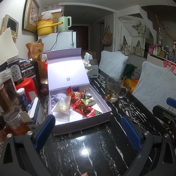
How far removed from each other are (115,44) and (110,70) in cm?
136.6

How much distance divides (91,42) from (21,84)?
3.824m

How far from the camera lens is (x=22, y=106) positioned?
24.7cm

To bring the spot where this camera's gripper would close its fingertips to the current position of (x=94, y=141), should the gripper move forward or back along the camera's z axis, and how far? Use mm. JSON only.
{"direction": "forward", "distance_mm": 104}

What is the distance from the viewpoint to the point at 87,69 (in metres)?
0.544

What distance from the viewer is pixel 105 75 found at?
2.387 ft

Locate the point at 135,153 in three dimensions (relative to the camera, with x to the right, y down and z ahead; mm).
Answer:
(158, 211, 175)

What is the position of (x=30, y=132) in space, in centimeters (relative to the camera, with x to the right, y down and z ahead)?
(-6.0, 4.6, 6.2)

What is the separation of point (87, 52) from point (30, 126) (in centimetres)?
128.3

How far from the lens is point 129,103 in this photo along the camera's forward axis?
40.4 cm

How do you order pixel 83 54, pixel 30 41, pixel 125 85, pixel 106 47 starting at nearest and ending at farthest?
pixel 30 41 → pixel 83 54 → pixel 125 85 → pixel 106 47

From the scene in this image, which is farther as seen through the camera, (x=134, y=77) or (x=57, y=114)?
(x=134, y=77)

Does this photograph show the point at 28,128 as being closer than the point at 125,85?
Yes

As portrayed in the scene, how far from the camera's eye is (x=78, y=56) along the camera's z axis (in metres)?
0.523

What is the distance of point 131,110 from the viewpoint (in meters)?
0.356

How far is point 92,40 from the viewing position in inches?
131.30

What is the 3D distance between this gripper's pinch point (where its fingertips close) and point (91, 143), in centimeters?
17.1

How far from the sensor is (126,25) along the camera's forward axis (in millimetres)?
1613

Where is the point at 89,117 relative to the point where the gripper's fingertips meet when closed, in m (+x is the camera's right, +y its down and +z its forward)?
(0.006, 0.056, 0.128)

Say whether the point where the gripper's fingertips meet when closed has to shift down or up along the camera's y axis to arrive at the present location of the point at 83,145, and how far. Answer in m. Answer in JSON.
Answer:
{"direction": "down", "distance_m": 0.143}

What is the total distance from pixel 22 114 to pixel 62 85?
0.260 meters

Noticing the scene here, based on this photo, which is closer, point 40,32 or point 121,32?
point 40,32

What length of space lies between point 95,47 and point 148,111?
346.8cm

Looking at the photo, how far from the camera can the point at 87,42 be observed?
11.920ft

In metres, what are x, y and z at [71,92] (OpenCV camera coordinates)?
(-0.078, 0.020, 0.377)

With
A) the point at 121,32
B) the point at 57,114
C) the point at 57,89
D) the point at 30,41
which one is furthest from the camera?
the point at 121,32

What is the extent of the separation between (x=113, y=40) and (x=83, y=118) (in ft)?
6.795
